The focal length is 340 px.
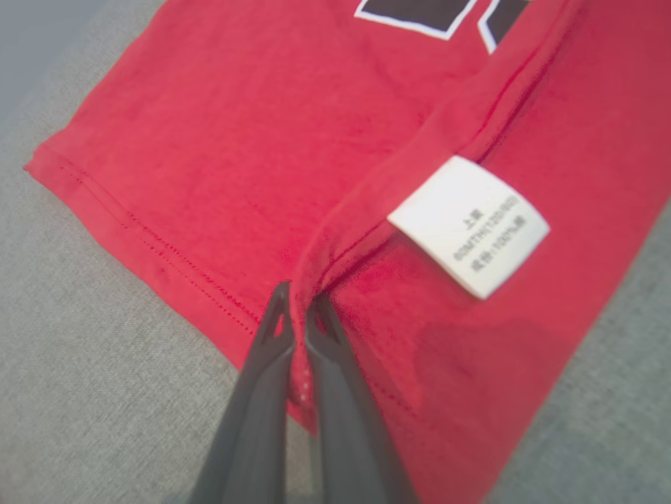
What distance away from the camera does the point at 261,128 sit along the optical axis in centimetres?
13.9

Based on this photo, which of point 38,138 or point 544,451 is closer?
point 544,451

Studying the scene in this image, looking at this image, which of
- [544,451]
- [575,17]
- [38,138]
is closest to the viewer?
[544,451]

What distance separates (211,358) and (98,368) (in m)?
0.050

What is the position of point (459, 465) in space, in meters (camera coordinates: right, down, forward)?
(0.033, 0.057, 0.092)

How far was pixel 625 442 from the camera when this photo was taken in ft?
0.298

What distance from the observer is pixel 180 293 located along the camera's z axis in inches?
4.78

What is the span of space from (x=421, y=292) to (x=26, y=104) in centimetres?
30.3

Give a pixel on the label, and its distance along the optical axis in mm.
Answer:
(468, 225), 93 mm

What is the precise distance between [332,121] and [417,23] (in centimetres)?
5.1

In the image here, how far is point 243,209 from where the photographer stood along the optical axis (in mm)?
129

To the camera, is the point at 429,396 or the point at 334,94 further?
the point at 334,94

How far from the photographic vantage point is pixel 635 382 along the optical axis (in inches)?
3.71

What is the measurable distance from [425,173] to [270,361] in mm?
69

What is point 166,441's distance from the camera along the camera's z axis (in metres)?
0.108

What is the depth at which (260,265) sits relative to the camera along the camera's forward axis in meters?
0.120

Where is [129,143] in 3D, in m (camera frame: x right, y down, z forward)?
(-0.096, -0.051, 0.153)

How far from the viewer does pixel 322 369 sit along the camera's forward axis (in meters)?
0.074
